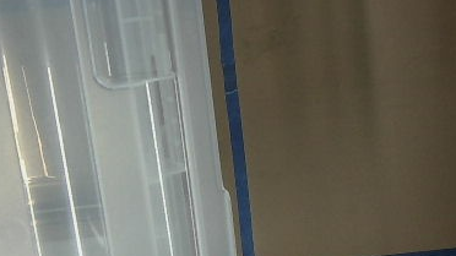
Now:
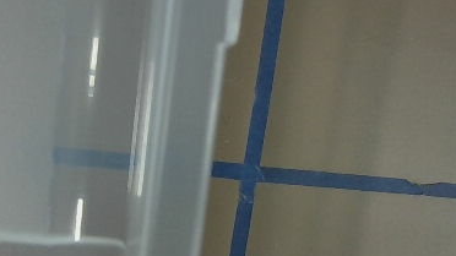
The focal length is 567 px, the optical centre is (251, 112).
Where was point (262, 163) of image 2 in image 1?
out of view
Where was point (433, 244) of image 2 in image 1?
out of view
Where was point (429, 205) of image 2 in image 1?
out of view
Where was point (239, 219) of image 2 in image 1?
out of view
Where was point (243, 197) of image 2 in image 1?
out of view
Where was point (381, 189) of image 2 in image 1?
out of view
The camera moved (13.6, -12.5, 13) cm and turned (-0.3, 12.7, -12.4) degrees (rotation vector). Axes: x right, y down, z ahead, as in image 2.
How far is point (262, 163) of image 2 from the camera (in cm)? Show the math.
Match in image 1: out of view, so can't triangulate
Depth by eye: about 34.2 cm
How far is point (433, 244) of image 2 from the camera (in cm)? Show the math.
Match in image 1: out of view, so can't triangulate
Depth by eye: about 37.7 cm
